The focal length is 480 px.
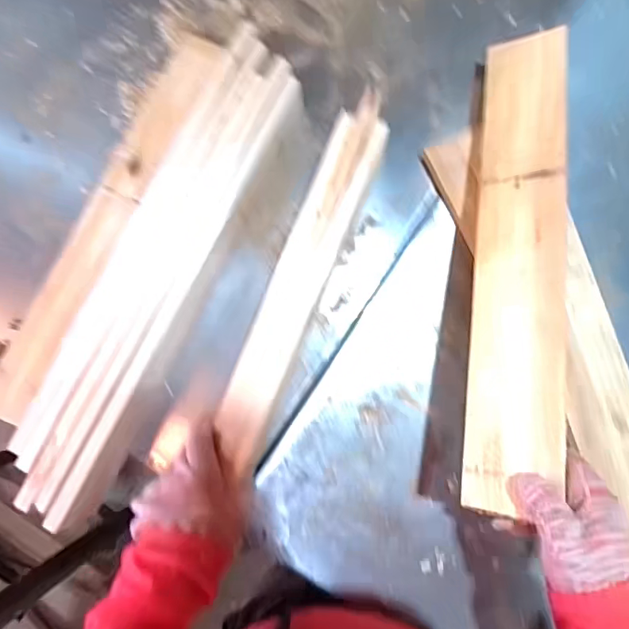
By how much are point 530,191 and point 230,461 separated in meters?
0.382

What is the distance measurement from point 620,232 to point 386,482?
1.275 ft

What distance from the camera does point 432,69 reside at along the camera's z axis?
57.0cm

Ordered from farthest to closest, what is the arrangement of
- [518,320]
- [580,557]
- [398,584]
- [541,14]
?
[541,14] > [398,584] > [518,320] > [580,557]

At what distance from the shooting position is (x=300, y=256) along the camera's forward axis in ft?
1.507

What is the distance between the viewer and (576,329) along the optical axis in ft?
1.613

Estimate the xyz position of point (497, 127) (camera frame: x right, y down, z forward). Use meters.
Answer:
(0.192, -0.196, 0.500)

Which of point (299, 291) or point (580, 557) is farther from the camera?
point (299, 291)

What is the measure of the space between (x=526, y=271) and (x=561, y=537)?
8.71 inches

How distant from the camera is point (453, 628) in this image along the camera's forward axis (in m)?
0.497

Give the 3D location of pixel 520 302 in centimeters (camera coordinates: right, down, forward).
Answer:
(18.7, -1.1, 43.2)

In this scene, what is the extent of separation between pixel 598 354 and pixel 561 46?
32.1 centimetres

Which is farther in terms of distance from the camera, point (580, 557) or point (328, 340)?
point (328, 340)

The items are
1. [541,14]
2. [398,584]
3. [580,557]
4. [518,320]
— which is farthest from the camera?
[541,14]

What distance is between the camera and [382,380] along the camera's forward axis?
0.535m

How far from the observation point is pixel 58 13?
1.944 ft

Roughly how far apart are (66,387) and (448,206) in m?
0.441

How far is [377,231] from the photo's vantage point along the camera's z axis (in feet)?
1.802

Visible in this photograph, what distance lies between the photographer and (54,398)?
45.7 centimetres

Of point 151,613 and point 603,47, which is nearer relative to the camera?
point 151,613

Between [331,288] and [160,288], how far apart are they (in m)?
0.184

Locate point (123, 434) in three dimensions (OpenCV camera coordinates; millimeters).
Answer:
(-190, 119, 473)

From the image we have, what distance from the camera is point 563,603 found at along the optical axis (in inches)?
13.55
